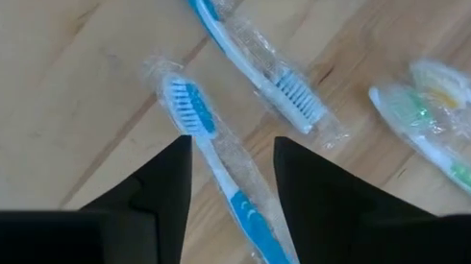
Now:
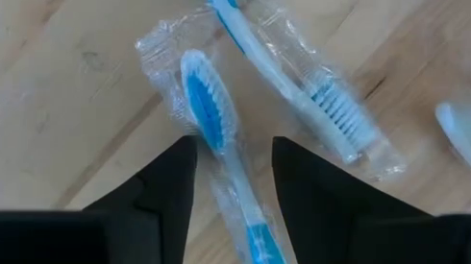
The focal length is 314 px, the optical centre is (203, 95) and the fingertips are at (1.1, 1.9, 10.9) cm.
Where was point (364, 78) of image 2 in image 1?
[314, 69]
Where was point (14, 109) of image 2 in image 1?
[54, 98]
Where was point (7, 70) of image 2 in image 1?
[49, 70]
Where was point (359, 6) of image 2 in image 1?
[307, 17]
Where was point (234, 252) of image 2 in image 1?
[224, 209]
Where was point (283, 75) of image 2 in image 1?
[253, 68]
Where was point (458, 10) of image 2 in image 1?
[379, 18]
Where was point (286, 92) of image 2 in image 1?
[255, 80]
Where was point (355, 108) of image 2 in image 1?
[308, 92]
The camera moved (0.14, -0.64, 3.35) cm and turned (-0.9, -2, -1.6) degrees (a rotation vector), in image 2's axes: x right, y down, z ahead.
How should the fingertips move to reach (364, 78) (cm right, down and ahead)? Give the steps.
In image 1: (314, 69)
Lens distortion: small
Corrected for the turn = (314, 69) rotated by (0.9, 2, 1.6) degrees = (327, 67)
Shift in x = 327 − 364 = -37 px
Pixels from centre = 327 − 203 = 124 px
Depth = (focal length × move right − pixels from centre × move ahead) ÷ shift = (314 × 0.14 − 124 × 3.35) ÷ (-37) = (43.96 − 415.4) ÷ (-37) = -371.44 ÷ (-37) = 10.0 cm
Right of the camera = (x − centre x) × depth ÷ focal length = (364 − 203) × 10.0 ÷ 314 = 5.1 cm
Down from the camera = (y − centre y) × depth ÷ focal length = (78 − 95) × 10.0 ÷ 314 = -0.5 cm
Offset = (right, down, depth) − fingertips = (5.1, -0.5, 10.0) − (1.1, 1.9, 10.9) = (4.0, -2.4, -0.9) cm
Between the fingers? no
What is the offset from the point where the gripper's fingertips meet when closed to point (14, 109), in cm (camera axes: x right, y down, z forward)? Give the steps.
In image 1: (54, 98)
Lens distortion: small
Corrected for the turn = (54, 98) rotated by (0.9, 2, 1.6) degrees = (67, 89)
Shift in x = 67 − 14 = 53 px
Pixels from centre = 67 − 203 = -136 px
Depth = (focal length × move right − pixels from centre × move ahead) ÷ shift = (314 × 0.14 − (-136) × 3.35) ÷ 53 = (43.96 − (-455.6)) ÷ 53 = 499.56 ÷ 53 = 9.4 cm
Right of the camera = (x − centre x) × depth ÷ focal length = (14 − 203) × 9.4 ÷ 314 = -5.7 cm
Down from the camera = (y − centre y) × depth ÷ focal length = (109 − 95) × 9.4 ÷ 314 = 0.4 cm
Offset = (right, down, depth) − fingertips = (-5.7, 0.4, 9.4) − (1.1, 1.9, 10.9) = (-6.8, -1.5, -1.5) cm
Between the fingers? no
